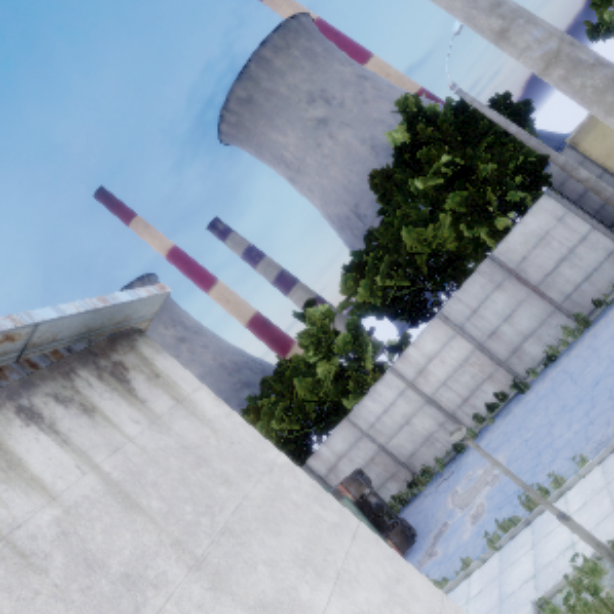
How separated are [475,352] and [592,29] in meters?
28.3

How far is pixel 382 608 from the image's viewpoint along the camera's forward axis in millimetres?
7722

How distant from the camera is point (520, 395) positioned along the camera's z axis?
77.4ft

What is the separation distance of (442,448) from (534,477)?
8.91 meters

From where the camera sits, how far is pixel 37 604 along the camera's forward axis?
5001 mm

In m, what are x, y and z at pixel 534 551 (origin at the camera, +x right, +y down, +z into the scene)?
(4.52, 4.98, 14.21)

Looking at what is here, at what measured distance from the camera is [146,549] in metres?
6.15

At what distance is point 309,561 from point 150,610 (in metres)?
2.34

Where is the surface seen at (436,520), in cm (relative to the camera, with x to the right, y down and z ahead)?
(386, 663, 2124)

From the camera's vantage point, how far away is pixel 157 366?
28.5ft

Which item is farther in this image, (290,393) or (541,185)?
(290,393)

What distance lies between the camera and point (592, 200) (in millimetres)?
30717

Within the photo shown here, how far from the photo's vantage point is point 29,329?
676 cm

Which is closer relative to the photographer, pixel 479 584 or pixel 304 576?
pixel 304 576

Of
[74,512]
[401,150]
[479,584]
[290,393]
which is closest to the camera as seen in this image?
[74,512]

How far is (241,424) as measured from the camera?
8867 mm

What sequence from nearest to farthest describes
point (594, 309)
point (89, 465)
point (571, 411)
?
point (89, 465), point (571, 411), point (594, 309)

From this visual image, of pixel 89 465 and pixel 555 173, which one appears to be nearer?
pixel 89 465

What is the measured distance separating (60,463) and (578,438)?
44.8 feet

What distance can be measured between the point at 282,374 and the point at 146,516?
25351mm

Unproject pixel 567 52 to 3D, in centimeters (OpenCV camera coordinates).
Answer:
(193, -193, 527)

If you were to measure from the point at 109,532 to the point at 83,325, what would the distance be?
2.73 metres

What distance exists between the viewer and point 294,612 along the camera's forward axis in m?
6.76
